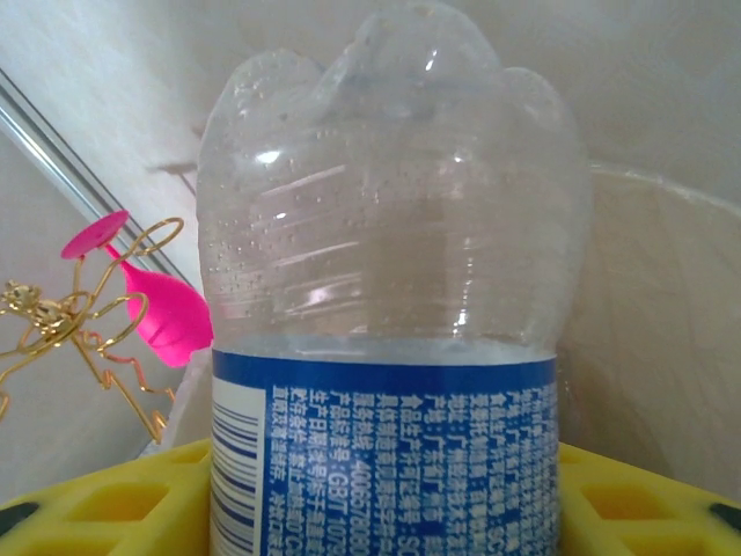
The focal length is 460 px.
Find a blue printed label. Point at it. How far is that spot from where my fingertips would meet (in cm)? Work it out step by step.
Where the fingertips would meet: pixel (373, 457), depth ≈ 9.3 cm
Blue printed label: pixel (343, 458), depth ≈ 5.3 cm
Forward = object depth - fingertip depth = 5.3 - 9.3 = -4.0 cm
Right of the fingertips ≈ -0.4 cm
Down from the fingertips ≈ -1.6 cm
Total distance = √(forward² + right² + down²) = √((-4.0)² + (-0.4)² + (-1.6)²) = 4.3 cm
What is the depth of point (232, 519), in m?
0.059
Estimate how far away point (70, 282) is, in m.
0.636
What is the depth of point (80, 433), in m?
0.659
